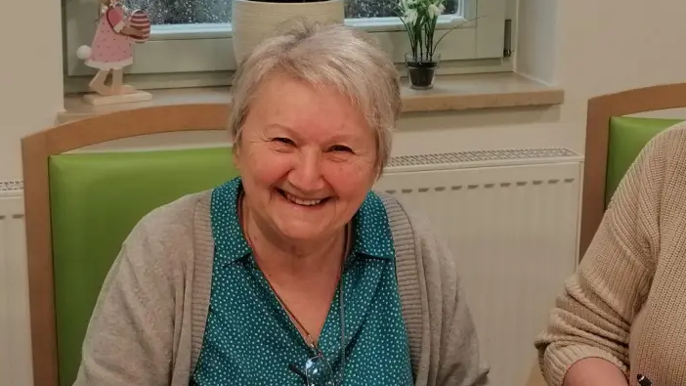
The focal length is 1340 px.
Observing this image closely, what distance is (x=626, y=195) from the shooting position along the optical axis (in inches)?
77.5

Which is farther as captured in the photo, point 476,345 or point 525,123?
point 525,123

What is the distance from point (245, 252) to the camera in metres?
1.74

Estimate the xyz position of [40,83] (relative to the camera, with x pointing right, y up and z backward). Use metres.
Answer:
(-0.61, 0.22, -2.66)

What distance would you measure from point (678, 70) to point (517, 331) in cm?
70

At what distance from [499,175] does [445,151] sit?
167 mm

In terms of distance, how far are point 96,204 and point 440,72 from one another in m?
1.44

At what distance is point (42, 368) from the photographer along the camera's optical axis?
6.24 feet

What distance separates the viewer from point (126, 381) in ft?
5.51

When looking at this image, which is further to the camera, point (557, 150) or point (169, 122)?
point (557, 150)

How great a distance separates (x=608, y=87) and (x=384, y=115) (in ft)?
4.72

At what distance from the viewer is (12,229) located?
259 cm

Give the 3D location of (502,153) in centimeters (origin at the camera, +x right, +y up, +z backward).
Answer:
(35, 8, -296)

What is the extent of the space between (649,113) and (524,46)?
506mm

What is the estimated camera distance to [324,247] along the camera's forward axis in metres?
1.80

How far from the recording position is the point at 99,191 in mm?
1896

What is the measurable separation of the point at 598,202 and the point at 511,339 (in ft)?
2.73

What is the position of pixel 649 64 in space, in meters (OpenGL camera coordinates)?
(0.68, 0.29, -3.08)

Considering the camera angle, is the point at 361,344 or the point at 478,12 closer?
the point at 361,344

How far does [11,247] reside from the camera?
8.50 feet

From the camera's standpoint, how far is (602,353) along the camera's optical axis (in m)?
1.91
